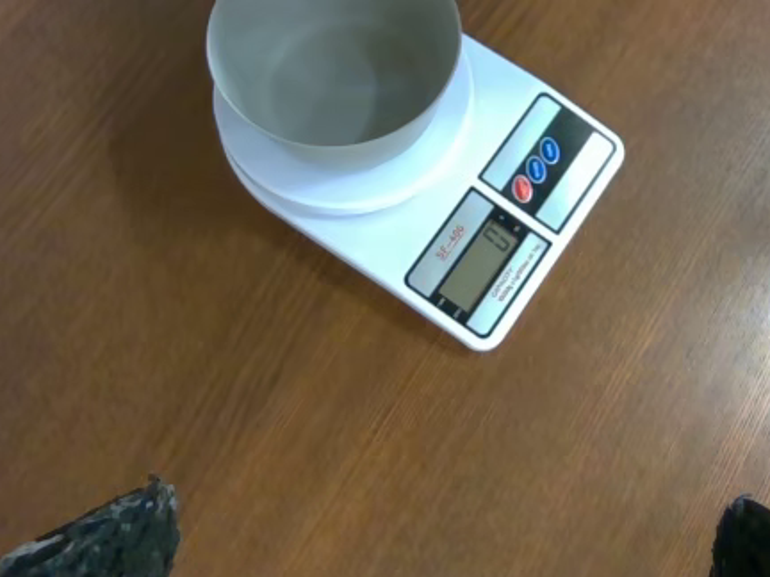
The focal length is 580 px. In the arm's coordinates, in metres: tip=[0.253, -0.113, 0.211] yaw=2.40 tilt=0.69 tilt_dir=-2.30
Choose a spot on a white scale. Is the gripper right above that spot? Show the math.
White scale: pixel (451, 221)
Going straight down, the gripper lands at: (459, 479)
Error right in the picture ~ -0.005 m
Error up in the picture ~ 0.138 m
Picture right, in the arm's axes = (cos(yaw), sin(yaw)) = (cos(2.40), sin(2.40)) = (-0.737, 0.675)
Picture up, in the arm's axes = (-sin(yaw), cos(yaw)) = (-0.675, -0.737)
Move = error right * picture right + error up * picture up = -0.005 * (-0.737, 0.675) + 0.138 * (-0.675, -0.737) = (-0.089, -0.105) m
New position = tip + move = (0.253, -0.113) + (-0.089, -0.105) = (0.164, -0.218) m
Length of the move = sqrt((-0.089)**2 + (-0.105)**2) = 0.138 m
Lined up (within 0.02 m)? 0.138 >= 0.02, so no
